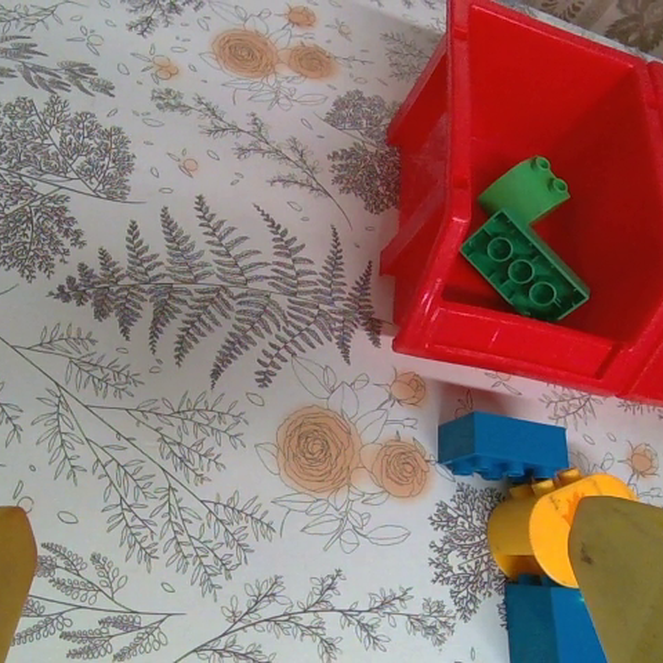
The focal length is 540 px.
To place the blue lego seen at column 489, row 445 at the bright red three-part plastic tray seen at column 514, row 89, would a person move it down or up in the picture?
Up
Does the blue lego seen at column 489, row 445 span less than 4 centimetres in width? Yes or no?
Yes
